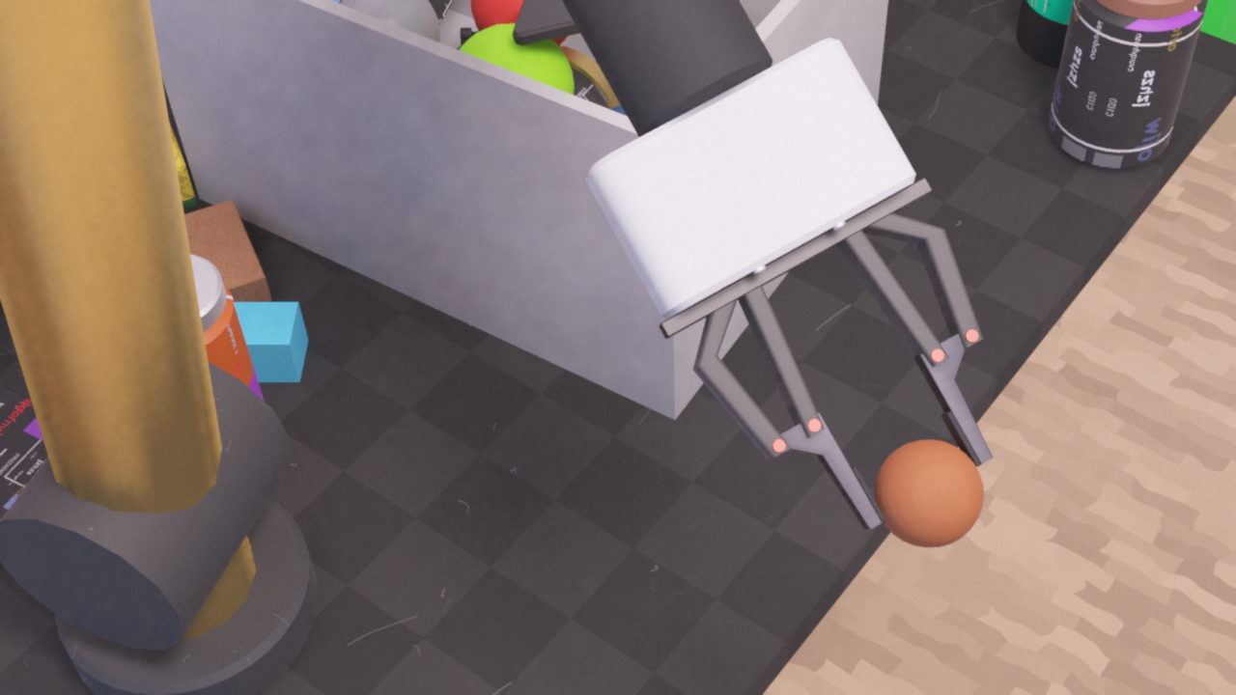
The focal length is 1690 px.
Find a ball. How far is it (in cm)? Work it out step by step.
Position in the image: (929, 493)
Opposite edges: (890, 455), (967, 531)
Size in pixels = sqrt((967 - 890)^2 + (531 - 455)^2) = 108 px
Real size: about 3.9 cm
Distance from the camera = focal length * real size / size in pixels = 1690 * 3.9 / 108 = 61.0 cm
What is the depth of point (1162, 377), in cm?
211.8
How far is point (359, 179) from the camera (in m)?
1.03
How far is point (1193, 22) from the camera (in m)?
1.06
